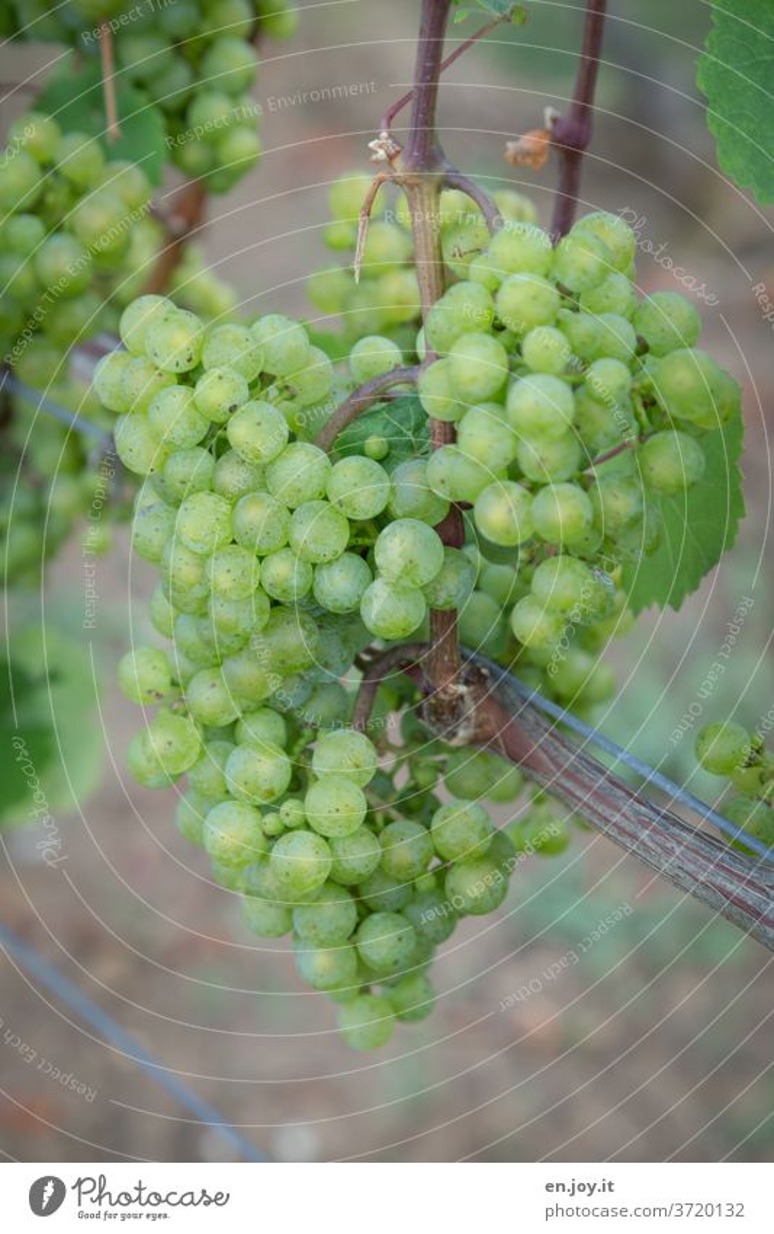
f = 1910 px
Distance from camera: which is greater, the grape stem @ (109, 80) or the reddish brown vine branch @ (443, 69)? grape stem
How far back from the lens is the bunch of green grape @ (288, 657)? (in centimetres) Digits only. 39.3
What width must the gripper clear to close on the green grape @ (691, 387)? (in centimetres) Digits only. 1.6
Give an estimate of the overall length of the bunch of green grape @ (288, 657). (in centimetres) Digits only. 15.3
